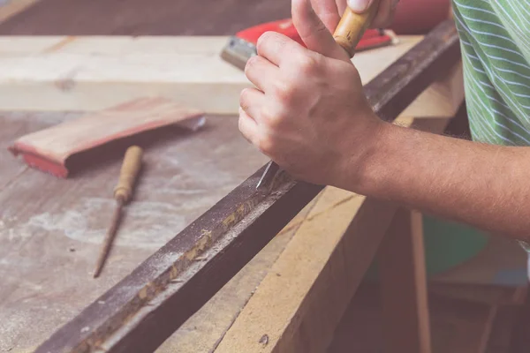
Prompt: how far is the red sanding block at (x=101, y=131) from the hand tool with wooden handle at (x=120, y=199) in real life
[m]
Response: 0.16 meters

